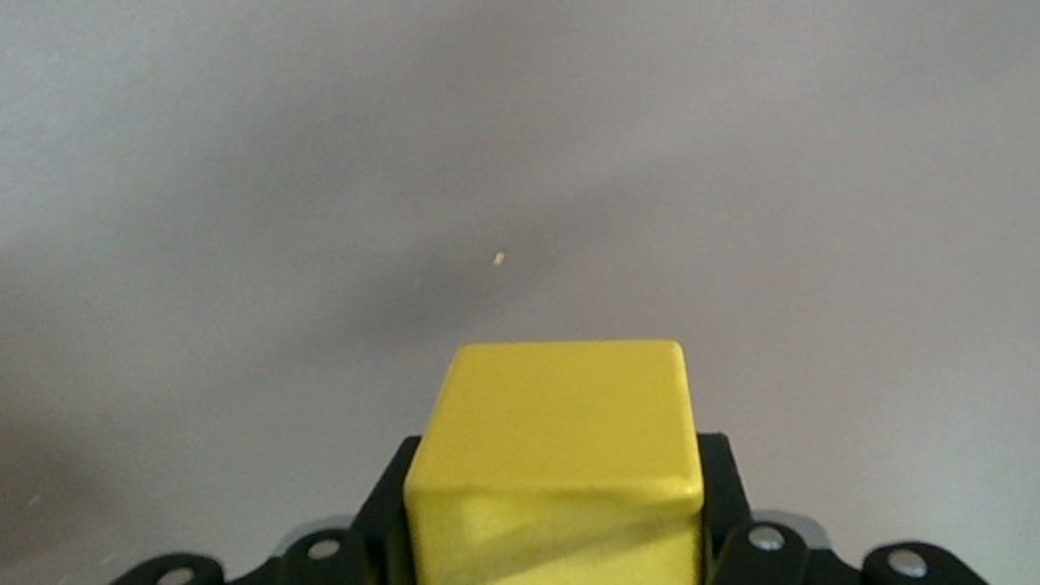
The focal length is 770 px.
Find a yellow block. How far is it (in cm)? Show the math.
Position in the image: (556, 481)
Endpoints: (406, 502), (700, 502)
Apparent size = 700 - 406 = 294 px
Real size: about 4.8 cm
Distance = focal length * real size / apparent size = 770 * 4.8 / 294 = 12.6 cm
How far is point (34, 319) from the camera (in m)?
0.39
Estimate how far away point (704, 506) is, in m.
0.13
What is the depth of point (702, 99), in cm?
35.8
